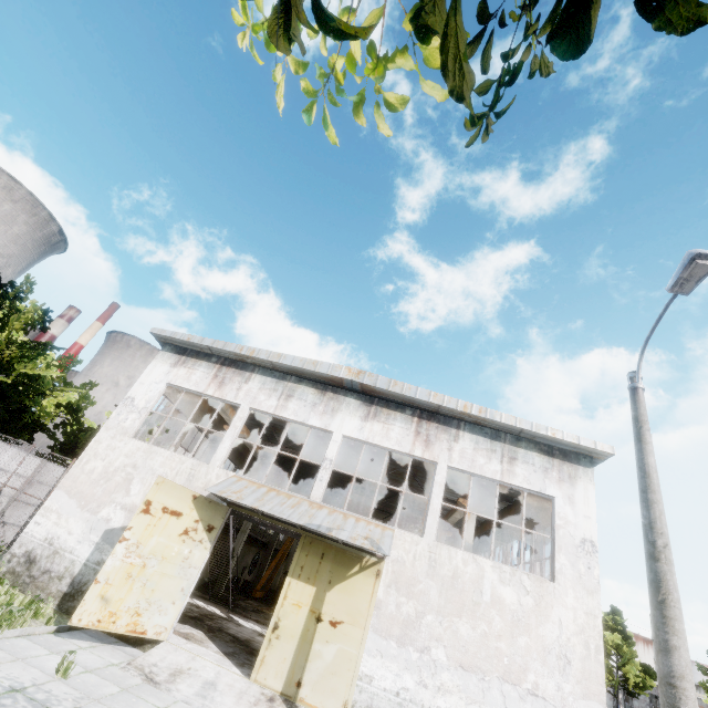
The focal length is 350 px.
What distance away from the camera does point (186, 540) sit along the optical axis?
36.9 feet

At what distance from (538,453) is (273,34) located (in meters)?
14.8

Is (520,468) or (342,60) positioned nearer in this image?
(342,60)

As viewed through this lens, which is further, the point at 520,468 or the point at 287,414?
the point at 287,414

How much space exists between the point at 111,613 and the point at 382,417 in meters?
10.0

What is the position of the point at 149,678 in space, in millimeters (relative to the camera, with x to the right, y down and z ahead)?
(-5027, 7997, 8719)

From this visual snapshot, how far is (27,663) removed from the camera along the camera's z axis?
292 inches

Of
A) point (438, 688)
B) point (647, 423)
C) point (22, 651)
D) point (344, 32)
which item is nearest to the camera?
point (344, 32)

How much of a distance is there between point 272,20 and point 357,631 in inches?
515

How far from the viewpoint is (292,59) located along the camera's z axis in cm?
239

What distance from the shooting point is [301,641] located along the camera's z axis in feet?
33.9

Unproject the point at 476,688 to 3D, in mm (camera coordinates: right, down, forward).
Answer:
(3326, 9106, 9633)

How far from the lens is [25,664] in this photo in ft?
24.2

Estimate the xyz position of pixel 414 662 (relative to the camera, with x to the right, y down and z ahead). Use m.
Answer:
(1.70, 8.69, 9.98)

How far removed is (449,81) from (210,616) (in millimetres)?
20648

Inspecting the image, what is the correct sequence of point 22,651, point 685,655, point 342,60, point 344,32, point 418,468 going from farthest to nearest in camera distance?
1. point 418,468
2. point 22,651
3. point 685,655
4. point 342,60
5. point 344,32

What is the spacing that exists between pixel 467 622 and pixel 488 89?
1294cm

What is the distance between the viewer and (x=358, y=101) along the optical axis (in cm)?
231

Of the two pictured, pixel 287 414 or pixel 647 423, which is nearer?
pixel 647 423

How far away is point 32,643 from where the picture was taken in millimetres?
8344

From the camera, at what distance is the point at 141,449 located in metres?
13.8

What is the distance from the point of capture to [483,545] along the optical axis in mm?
23156

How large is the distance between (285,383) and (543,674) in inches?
489
